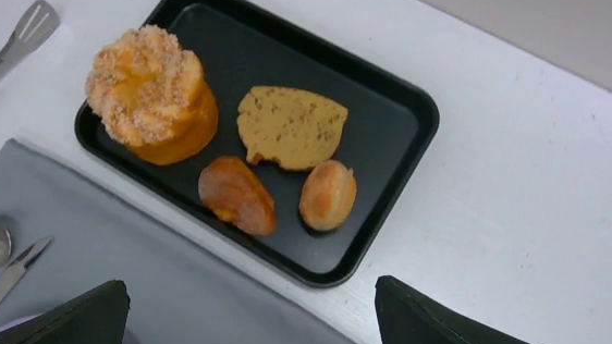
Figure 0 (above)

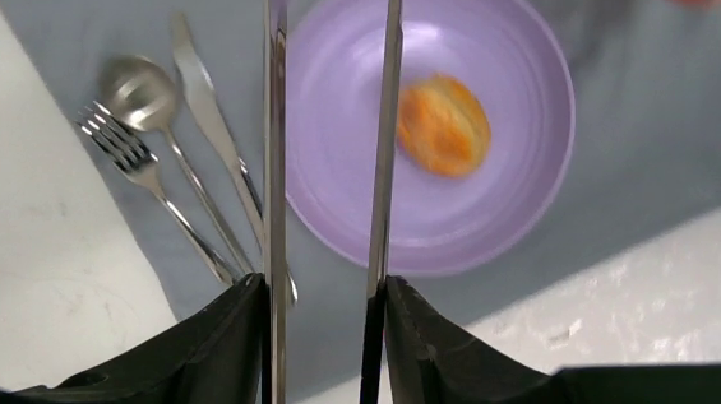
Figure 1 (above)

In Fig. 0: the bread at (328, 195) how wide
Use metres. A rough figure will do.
Approximately 0.05 m.
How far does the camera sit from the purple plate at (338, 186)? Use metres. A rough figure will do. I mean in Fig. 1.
Approximately 0.35 m.
